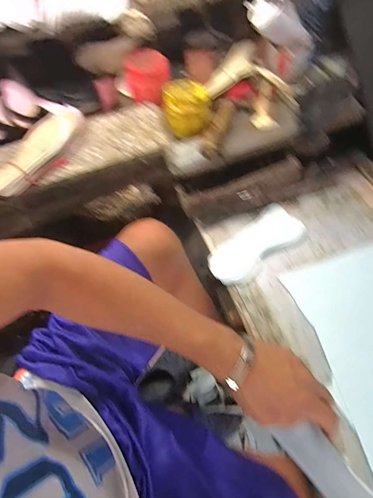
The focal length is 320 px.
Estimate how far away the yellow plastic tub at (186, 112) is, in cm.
70.9
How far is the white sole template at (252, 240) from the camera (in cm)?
73.2
